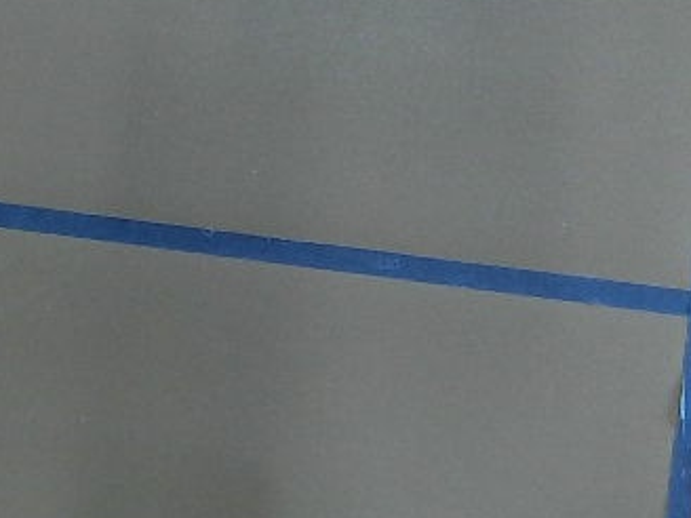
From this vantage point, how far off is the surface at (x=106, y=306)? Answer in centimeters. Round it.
Approximately 38 cm.
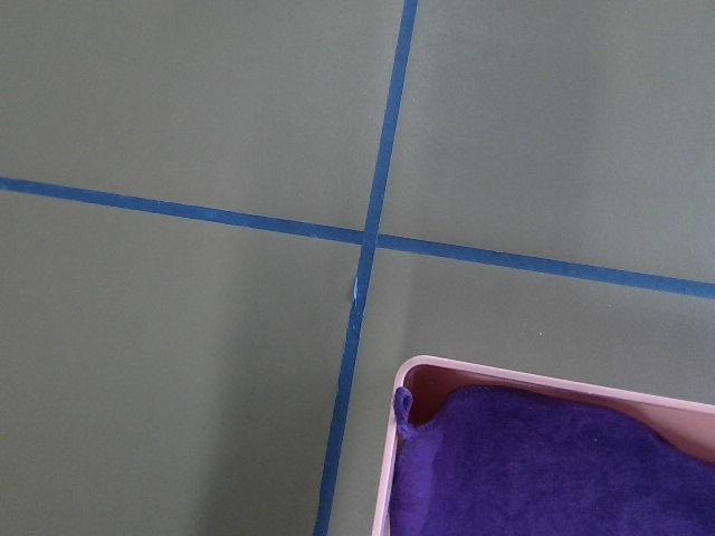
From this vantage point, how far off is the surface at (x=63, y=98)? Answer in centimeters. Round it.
Approximately 41 cm.
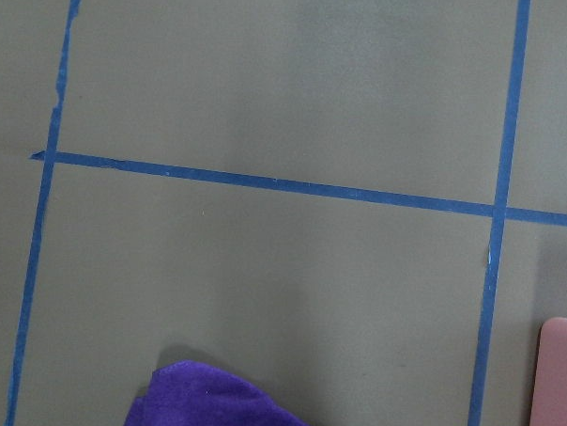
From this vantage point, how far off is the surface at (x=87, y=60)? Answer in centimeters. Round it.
Approximately 40 cm.
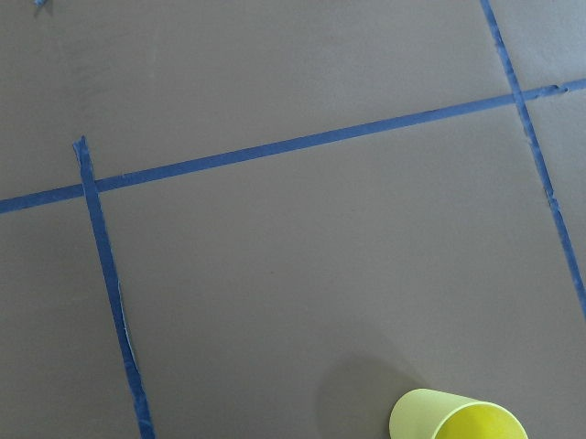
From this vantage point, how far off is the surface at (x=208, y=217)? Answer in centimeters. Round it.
Approximately 34 cm.
